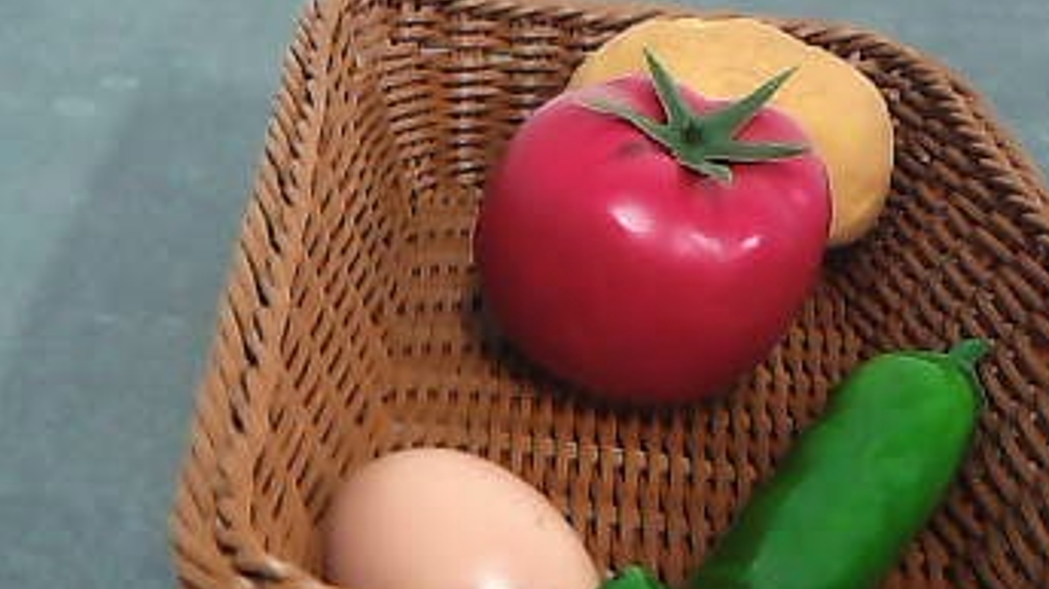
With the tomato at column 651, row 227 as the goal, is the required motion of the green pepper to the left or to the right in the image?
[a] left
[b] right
[a] left
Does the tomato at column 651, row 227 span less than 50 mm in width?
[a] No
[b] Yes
[a] No
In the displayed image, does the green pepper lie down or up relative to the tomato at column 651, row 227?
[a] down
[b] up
[a] down
